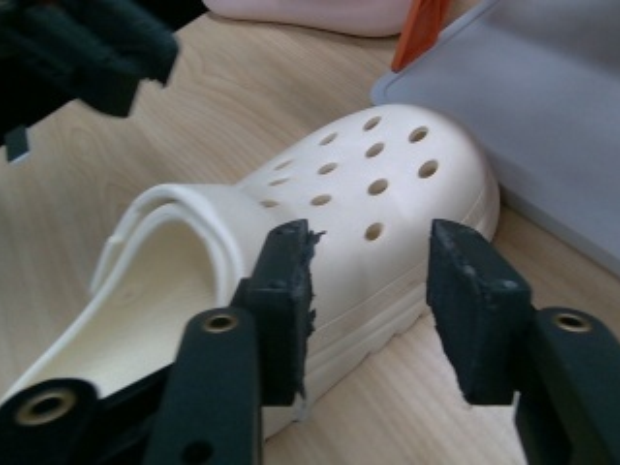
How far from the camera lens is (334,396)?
0.643 feet

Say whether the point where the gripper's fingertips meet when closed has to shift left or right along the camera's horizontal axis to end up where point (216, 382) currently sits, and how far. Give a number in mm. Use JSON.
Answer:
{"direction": "left", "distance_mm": 29}

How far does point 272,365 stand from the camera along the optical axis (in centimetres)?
7.7

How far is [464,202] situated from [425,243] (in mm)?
24

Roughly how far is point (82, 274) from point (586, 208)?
0.302m

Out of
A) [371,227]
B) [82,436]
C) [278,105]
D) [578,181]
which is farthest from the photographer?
[278,105]

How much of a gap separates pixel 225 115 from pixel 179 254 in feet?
0.582

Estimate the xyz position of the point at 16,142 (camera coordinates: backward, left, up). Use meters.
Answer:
(-0.401, 0.268, 0.083)

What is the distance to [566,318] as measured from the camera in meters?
0.069

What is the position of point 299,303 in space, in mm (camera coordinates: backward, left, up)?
(-78, 2, -13)

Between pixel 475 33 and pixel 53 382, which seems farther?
pixel 475 33

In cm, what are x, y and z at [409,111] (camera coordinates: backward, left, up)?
(-19.1, -4.6, 5.6)

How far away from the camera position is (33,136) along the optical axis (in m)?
0.399

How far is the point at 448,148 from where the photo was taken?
17.5 cm

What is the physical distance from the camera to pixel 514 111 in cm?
24.3

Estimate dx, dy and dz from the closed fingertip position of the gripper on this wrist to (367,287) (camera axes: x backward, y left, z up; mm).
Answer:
(-57, -7, -16)

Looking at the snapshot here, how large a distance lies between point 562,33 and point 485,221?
0.553 ft

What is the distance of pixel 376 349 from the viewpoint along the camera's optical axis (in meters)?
0.198

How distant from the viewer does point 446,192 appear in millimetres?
171

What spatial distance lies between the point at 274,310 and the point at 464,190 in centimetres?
12.6

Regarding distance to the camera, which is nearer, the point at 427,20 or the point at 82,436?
the point at 82,436

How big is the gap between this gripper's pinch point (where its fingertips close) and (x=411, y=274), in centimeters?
7.4

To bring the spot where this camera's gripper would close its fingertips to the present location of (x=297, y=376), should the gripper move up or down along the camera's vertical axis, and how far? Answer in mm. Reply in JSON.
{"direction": "down", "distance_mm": 20}

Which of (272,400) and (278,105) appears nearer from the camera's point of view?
(272,400)

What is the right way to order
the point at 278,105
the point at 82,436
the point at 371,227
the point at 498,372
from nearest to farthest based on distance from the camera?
the point at 82,436, the point at 498,372, the point at 371,227, the point at 278,105

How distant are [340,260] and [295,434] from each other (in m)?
0.089

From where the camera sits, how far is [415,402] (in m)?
0.184
